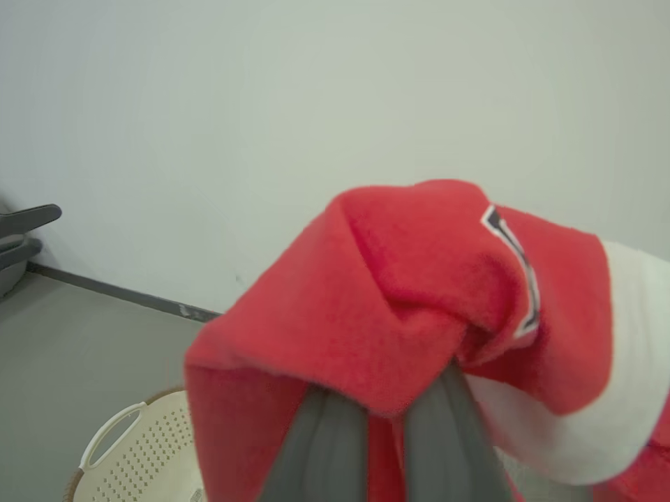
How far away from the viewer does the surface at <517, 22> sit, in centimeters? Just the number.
36.5
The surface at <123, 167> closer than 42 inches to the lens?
yes
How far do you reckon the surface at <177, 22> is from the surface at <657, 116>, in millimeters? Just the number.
675
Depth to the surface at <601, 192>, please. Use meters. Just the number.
0.407
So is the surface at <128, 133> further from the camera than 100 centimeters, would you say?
no
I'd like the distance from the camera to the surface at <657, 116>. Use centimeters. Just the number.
34.4
